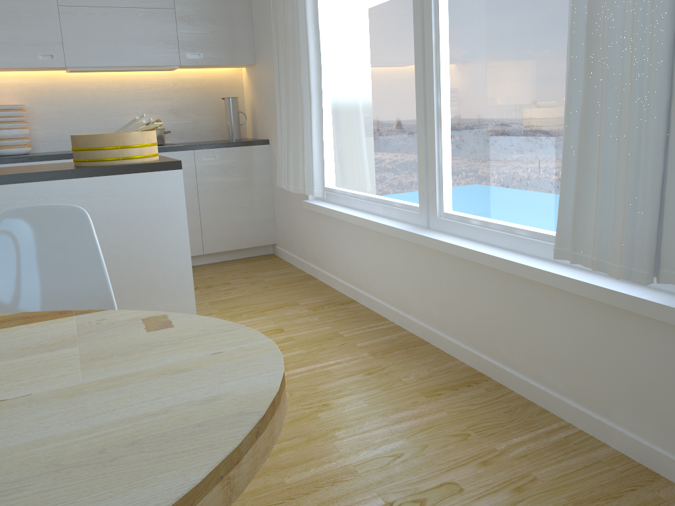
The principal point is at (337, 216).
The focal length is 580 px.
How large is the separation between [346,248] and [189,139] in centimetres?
208

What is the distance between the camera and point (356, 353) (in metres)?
2.75

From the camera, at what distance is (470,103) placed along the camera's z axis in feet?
8.16

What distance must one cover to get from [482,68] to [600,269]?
1042 millimetres

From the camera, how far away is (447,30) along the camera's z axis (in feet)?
8.44

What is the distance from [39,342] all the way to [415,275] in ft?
6.68

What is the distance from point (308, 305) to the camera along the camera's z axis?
3.49 meters

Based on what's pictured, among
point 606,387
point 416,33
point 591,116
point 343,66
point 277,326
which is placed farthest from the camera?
point 343,66

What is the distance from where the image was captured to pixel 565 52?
2.00m

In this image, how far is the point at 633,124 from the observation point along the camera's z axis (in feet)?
5.06

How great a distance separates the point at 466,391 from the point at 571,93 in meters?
1.22

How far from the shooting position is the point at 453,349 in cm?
265

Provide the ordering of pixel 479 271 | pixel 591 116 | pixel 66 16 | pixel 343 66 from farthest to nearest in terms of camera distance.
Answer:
1. pixel 66 16
2. pixel 343 66
3. pixel 479 271
4. pixel 591 116

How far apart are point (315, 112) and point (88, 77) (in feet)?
6.89

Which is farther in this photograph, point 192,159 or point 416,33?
point 192,159

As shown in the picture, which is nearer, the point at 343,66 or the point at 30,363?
the point at 30,363

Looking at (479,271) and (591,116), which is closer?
(591,116)

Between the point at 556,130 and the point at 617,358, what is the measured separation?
80 cm

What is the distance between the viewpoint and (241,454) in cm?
72

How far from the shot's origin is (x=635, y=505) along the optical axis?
63.9 inches

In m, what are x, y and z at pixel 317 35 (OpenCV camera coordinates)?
(-0.12, -1.09, 3.52)

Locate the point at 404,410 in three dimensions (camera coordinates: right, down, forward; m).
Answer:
(0.25, 0.73, 2.21)

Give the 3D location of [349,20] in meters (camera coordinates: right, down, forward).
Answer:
(0.07, -1.14, 3.39)
